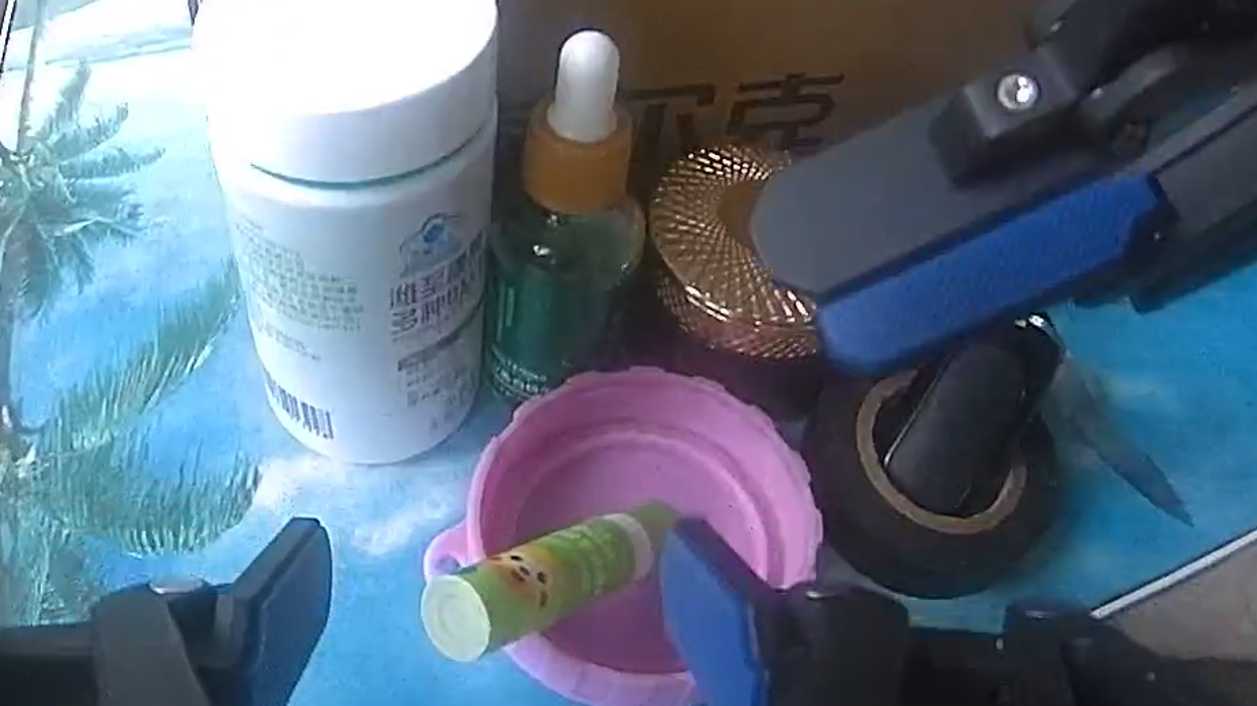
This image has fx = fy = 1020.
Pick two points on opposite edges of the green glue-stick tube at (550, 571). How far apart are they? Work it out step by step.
Physical size: about 1.6 cm
Endpoints: (537, 537), (568, 614)
Apparent size = sqrt((568 - 537)^2 + (614 - 537)^2) = 83 px
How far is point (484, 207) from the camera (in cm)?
19.5
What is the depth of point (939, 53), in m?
0.25
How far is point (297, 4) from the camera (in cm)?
17.0
